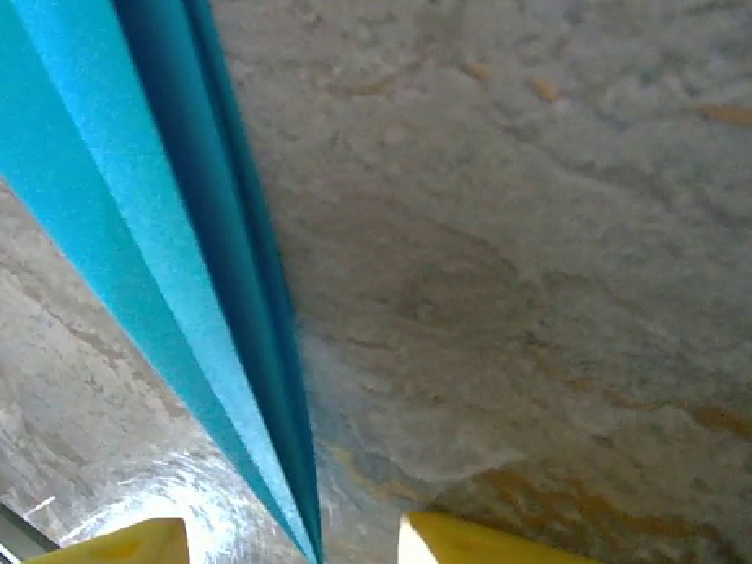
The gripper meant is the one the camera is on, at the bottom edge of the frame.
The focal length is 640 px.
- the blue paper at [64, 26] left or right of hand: Left
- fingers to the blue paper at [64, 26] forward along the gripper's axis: 3.7cm
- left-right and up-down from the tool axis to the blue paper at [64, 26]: 3.6cm to the left, then 6.9cm up
